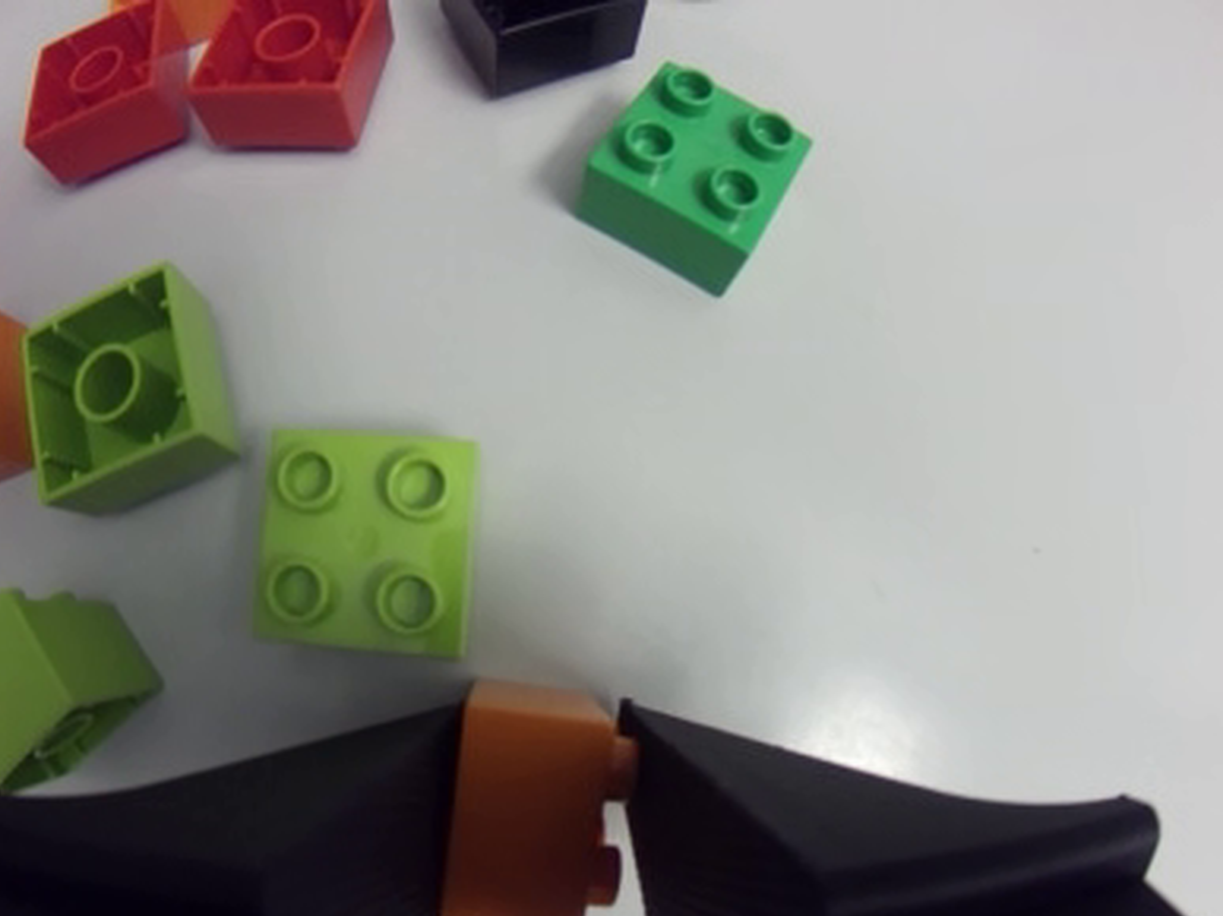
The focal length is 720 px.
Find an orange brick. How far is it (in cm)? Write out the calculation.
Pixel: (529, 807)
Edges: (452, 803), (603, 823)
Apparent size = sqrt((603 - 452)^2 + (823 - 803)^2) = 152 px
Actual size: about 1.9 cm
Depth = focal length * actual size / apparent size = 720 * 1.9 / 152 = 9.0 cm
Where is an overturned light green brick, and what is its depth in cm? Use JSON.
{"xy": [131, 383], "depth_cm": 10.6}
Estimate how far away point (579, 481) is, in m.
0.12
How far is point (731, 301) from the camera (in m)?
0.13
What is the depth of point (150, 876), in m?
0.04
